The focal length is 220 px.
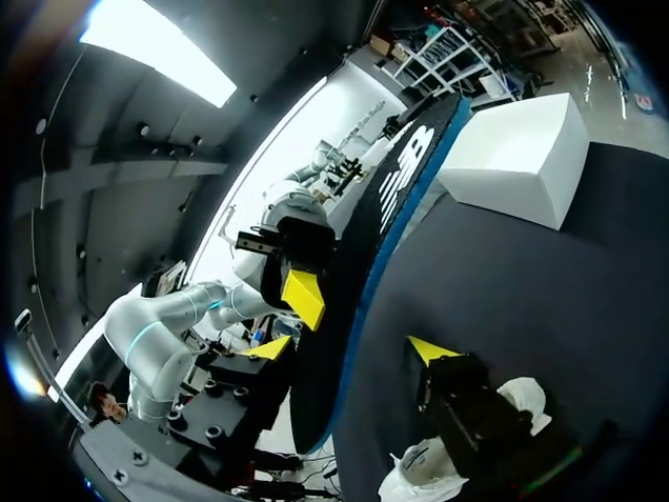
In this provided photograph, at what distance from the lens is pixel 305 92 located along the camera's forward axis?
3.698 metres

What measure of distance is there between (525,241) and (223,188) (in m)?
5.077

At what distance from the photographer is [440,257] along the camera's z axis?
0.530 m

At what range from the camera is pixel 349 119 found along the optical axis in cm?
396.0

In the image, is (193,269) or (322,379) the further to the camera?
(193,269)

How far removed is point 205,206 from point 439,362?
17.609 feet

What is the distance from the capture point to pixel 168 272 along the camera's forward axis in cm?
369.2

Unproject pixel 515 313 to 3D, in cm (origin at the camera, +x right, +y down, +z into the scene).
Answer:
(30.0, 10.2, 26.5)

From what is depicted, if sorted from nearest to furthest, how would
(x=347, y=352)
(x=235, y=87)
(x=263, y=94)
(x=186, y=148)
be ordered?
(x=347, y=352) → (x=235, y=87) → (x=186, y=148) → (x=263, y=94)

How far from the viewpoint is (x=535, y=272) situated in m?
0.264

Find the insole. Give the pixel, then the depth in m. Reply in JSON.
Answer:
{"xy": [356, 273], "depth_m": 0.098}

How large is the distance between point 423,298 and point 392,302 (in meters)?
0.113

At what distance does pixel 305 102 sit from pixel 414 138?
16.051ft

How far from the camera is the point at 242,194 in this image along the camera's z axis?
4399mm

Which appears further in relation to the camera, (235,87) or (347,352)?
(235,87)

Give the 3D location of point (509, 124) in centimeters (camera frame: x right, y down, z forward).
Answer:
(46.3, -35.1, 38.1)

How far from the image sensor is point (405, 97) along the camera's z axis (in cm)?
336.5

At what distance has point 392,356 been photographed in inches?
17.99
